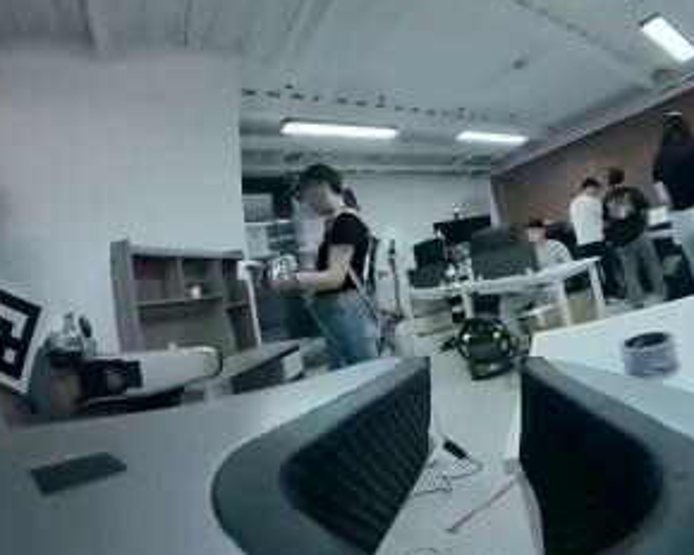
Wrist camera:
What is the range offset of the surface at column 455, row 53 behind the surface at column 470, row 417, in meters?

0.54 m

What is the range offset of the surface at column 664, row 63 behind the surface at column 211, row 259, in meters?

0.56 m

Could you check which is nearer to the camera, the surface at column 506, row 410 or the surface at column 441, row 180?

the surface at column 506, row 410

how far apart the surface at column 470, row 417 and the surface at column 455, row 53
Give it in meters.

3.01 m

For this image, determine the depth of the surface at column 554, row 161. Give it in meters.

4.54 m

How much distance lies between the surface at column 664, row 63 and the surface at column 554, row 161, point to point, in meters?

2.14 m

